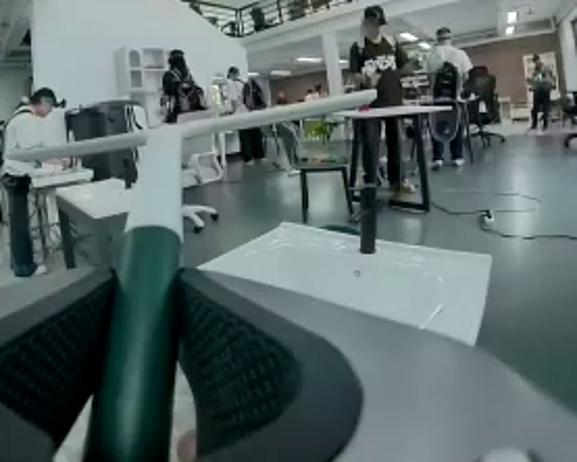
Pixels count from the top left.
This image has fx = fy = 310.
(1) Say which is nearer to the lens: pixel [276, 175] or pixel [53, 55].
Solution: pixel [53, 55]
(2) Need depth of pixel [396, 150] from the camera. Measure in m. Just the number.
Solution: 2.86
(3) What's the depth to pixel [28, 215] in m? Just the number.
Solution: 1.77
(4) please estimate depth for pixel [126, 105]
Measure in m. Just the number.
Solution: 2.36
(5) Pixel [148, 48] vs pixel [23, 17], which is nearer the lens?
Solution: pixel [23, 17]
